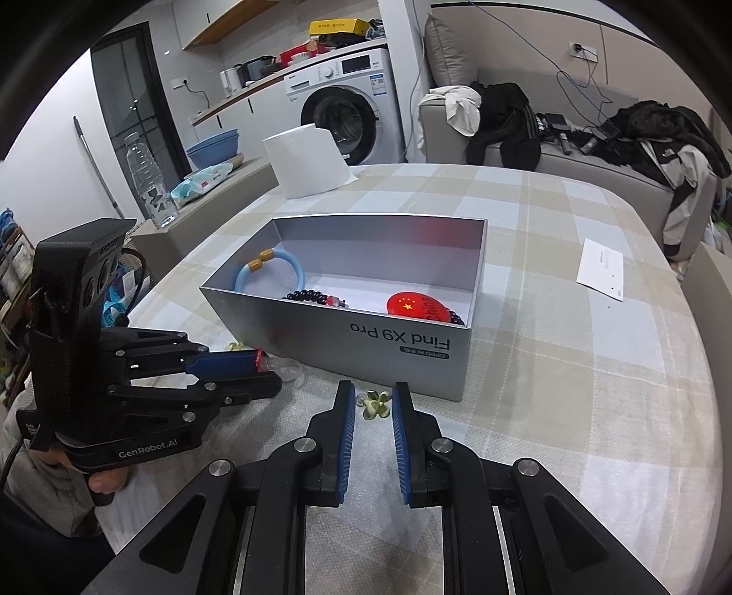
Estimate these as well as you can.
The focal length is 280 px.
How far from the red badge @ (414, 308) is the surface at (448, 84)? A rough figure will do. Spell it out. One hundred thirty-seven centimetres.
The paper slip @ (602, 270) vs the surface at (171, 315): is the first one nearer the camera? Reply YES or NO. YES.
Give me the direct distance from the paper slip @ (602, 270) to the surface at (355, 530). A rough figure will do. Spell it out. Twenty-nine centimetres.
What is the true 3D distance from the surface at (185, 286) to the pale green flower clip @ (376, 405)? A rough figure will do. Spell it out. Thirty-one centimetres.
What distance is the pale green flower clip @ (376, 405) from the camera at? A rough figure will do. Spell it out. Sixteen centimetres.
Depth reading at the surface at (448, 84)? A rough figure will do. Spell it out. Ninety-five centimetres.
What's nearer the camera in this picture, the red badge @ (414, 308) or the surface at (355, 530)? The surface at (355, 530).
